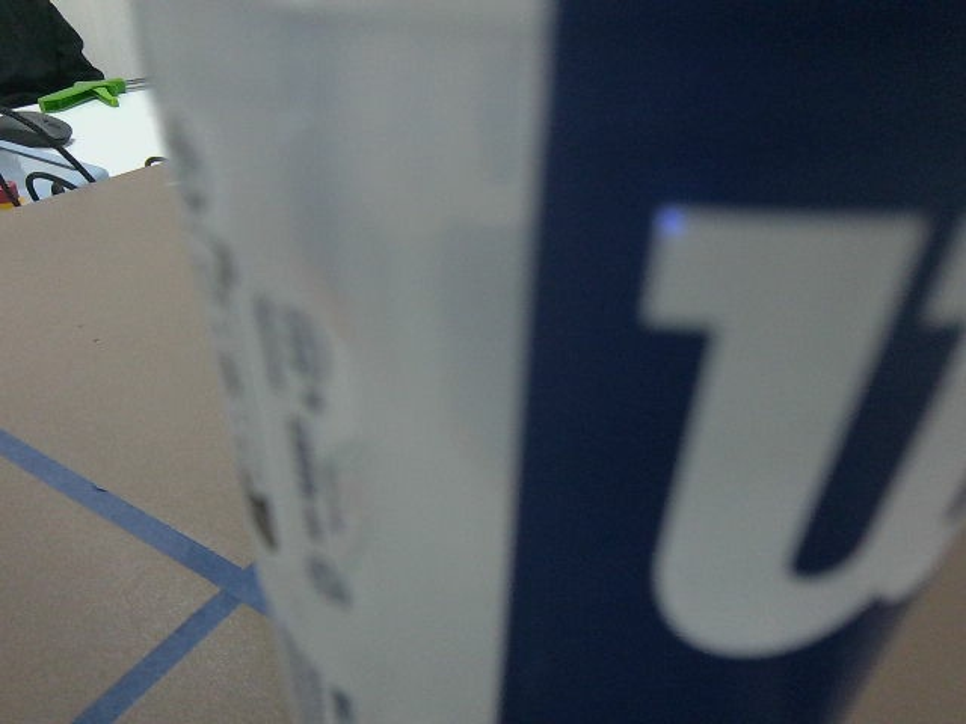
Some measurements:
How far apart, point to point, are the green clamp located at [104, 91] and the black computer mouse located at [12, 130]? 27.3 centimetres.
